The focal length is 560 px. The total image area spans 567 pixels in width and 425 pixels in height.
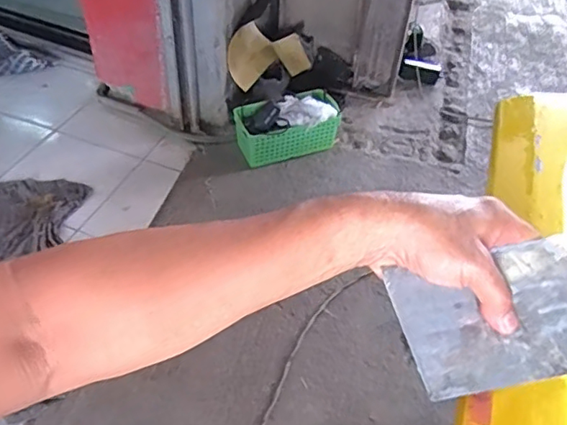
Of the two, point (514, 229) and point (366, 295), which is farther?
point (366, 295)

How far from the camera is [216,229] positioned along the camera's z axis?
0.354 metres

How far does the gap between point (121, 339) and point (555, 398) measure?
0.295 meters

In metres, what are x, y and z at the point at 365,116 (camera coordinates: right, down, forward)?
(0.273, -0.320, 1.880)

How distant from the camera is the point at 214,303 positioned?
344 millimetres

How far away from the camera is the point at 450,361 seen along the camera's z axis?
0.398 m

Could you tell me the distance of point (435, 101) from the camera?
2.018 m

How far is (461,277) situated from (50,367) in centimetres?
26.3

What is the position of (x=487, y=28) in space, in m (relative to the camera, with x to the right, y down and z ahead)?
(0.923, -0.833, 2.558)

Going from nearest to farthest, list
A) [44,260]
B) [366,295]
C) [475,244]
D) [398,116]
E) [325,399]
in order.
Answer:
[44,260] < [475,244] < [325,399] < [366,295] < [398,116]

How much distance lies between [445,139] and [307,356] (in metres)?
0.998

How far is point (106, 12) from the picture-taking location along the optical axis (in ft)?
5.468

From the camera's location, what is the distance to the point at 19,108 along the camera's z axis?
177.7 cm

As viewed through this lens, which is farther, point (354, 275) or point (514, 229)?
point (354, 275)

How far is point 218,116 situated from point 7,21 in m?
1.085

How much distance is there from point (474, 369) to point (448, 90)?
1.852 meters

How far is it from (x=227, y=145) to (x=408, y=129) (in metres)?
0.623

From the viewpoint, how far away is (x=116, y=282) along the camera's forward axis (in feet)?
1.076

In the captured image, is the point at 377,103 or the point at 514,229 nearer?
the point at 514,229

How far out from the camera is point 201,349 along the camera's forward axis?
3.772 ft

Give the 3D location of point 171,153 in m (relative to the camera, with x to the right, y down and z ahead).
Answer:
(-0.331, -0.174, 1.648)

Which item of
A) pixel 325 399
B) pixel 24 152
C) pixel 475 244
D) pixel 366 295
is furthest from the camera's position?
pixel 24 152

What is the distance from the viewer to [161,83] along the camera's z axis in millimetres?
1704
